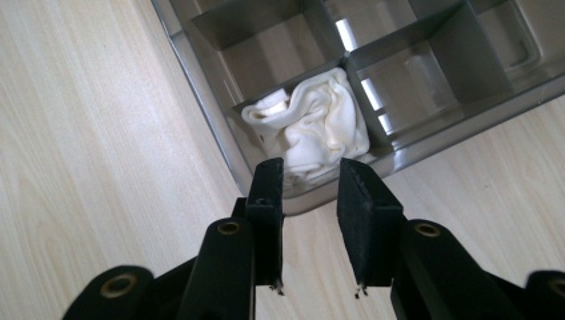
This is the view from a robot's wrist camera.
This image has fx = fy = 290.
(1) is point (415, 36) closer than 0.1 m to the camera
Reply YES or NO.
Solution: NO
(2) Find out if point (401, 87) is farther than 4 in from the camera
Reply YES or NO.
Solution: YES
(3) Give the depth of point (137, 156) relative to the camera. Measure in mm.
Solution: 221 mm
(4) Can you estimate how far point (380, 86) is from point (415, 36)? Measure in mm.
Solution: 38 mm
